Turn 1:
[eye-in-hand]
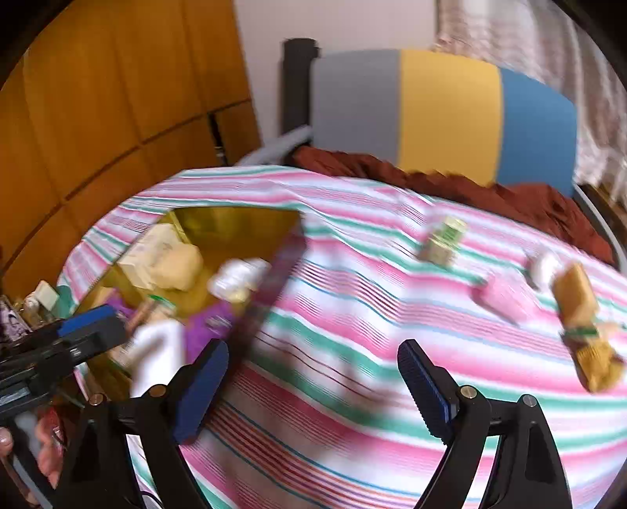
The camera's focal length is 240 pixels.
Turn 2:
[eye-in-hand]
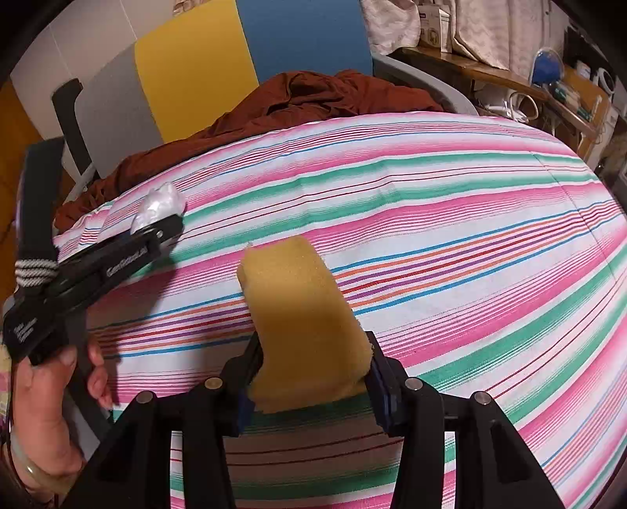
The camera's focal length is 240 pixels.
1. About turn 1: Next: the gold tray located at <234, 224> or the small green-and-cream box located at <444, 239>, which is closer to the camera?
The small green-and-cream box
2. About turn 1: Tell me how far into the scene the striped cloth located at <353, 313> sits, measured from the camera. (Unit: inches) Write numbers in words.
Nine inches
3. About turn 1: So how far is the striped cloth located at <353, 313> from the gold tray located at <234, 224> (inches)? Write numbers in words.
Nine inches
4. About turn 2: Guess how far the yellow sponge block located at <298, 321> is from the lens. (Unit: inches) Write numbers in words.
Four inches
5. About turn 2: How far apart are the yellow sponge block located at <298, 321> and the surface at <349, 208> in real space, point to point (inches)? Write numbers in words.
Four inches
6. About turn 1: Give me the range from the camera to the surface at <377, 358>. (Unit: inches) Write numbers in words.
Eight inches
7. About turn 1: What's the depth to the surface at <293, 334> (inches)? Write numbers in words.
Eight inches
